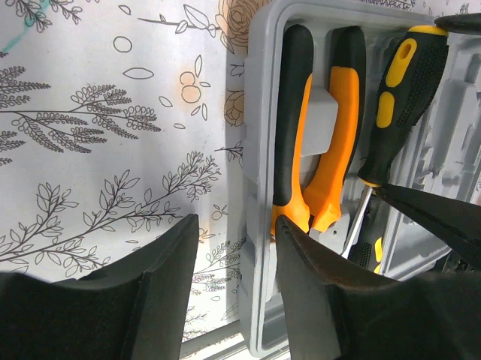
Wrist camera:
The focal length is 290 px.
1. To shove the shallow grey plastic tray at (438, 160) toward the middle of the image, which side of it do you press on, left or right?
right
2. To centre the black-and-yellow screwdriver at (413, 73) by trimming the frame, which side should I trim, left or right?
left
